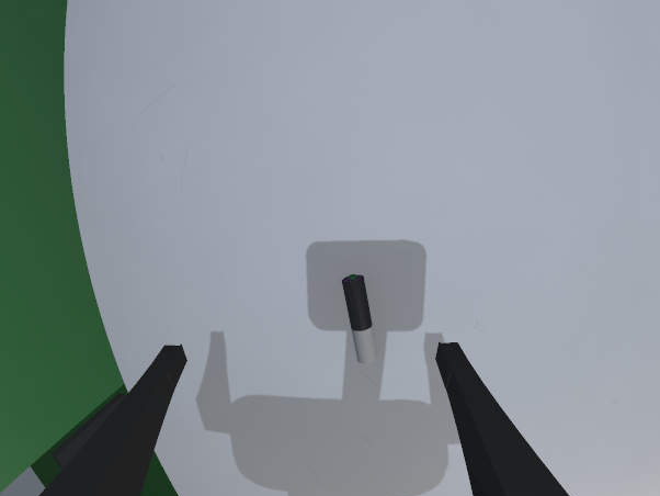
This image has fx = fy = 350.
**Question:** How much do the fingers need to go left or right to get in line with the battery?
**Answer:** Right by 23 millimetres.

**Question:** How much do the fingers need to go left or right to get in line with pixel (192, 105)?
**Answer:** Left by 63 millimetres.

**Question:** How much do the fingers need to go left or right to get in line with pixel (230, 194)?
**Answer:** Left by 41 millimetres.

